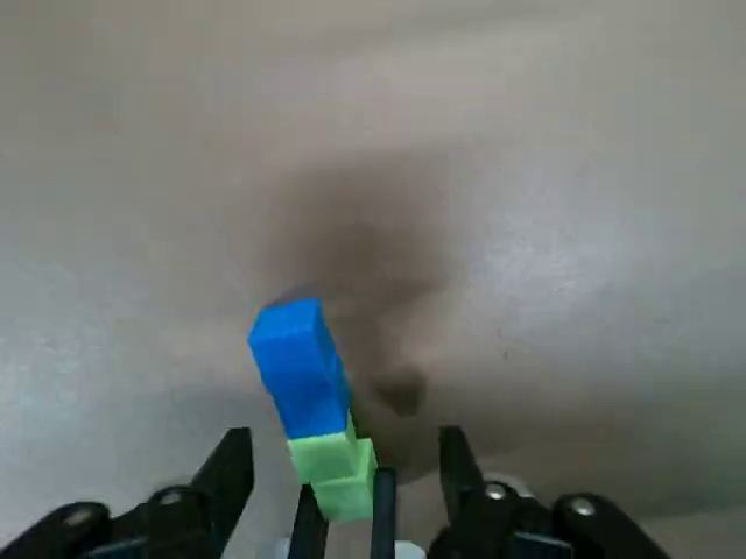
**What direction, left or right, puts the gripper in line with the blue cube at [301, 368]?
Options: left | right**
left

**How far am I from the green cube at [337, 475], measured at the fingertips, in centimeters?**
2.1 centimeters

